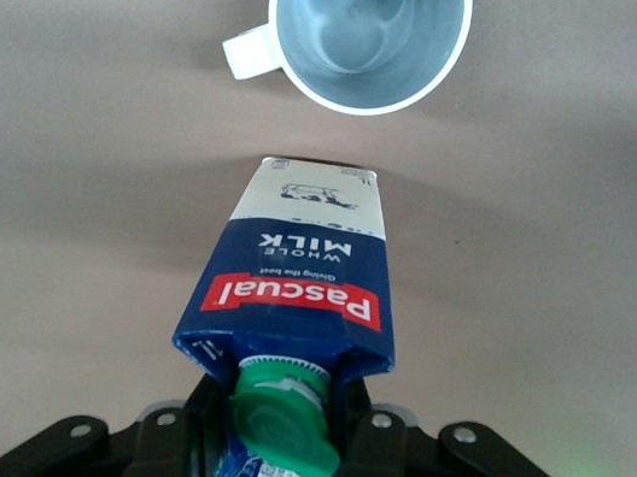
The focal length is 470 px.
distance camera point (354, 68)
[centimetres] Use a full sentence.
From the lens, point (354, 68) is about 27.3 cm away.
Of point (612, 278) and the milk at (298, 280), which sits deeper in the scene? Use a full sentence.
Comparing the milk at (298, 280) and point (612, 278), the more distant object is point (612, 278).
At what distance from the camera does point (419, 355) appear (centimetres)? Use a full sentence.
The camera is separated from point (419, 355) by 38.6 cm.
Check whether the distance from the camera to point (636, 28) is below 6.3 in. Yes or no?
No
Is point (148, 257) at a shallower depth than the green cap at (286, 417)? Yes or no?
No
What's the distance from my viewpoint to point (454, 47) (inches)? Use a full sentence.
Relative to the camera, point (454, 47) sits at a depth of 7.5 in.
